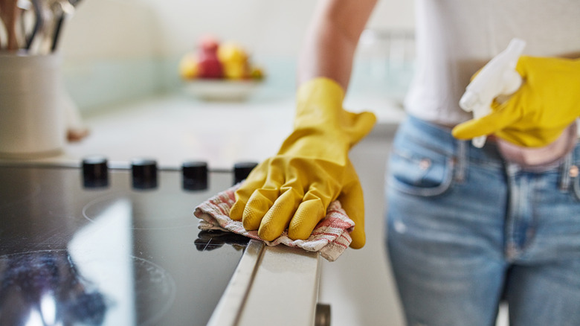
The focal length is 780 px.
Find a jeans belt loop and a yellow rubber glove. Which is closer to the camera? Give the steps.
Jeans belt loop: pixel (461, 161), depth ≈ 125.3 cm
Yellow rubber glove: pixel (307, 170), depth ≈ 99.7 cm
Compare the depths: 99.7 < 125.3
Answer: yellow rubber glove
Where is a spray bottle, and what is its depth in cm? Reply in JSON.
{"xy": [493, 83], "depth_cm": 103.1}
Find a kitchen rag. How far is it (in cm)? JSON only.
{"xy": [317, 240], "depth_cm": 86.7}
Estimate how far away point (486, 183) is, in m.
1.237
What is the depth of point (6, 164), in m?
1.245
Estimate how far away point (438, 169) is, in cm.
127.0
